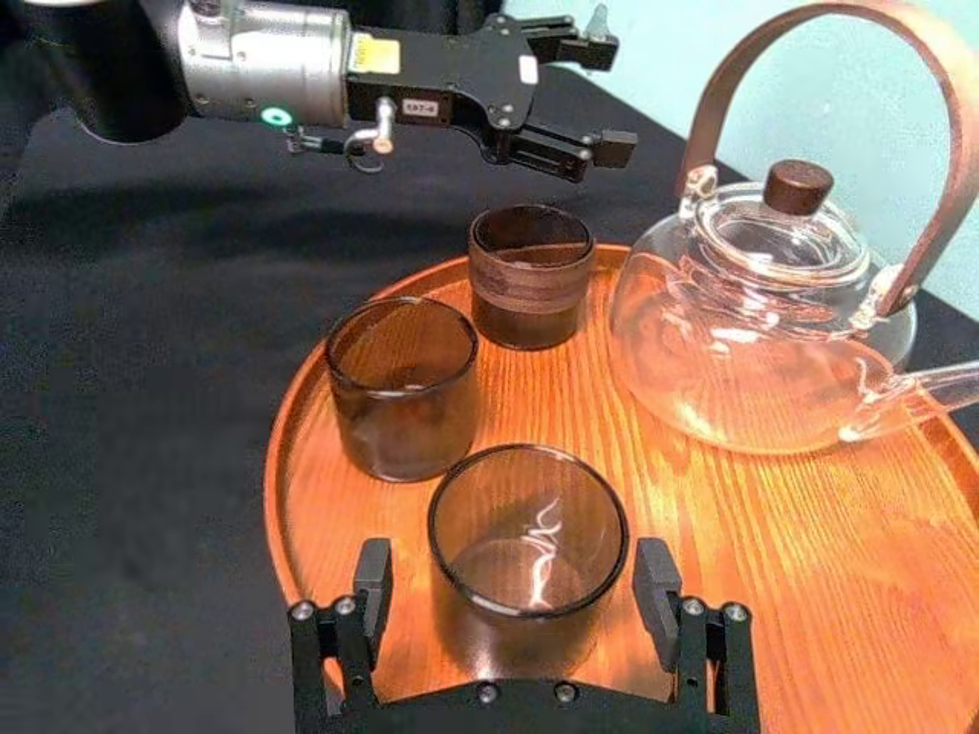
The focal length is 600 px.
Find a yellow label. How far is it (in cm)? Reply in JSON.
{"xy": [372, 54], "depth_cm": 30.6}
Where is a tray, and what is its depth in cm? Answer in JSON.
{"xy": [848, 543], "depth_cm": 26.0}
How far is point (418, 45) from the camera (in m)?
0.31
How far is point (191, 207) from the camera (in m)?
0.47
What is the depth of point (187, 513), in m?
0.27
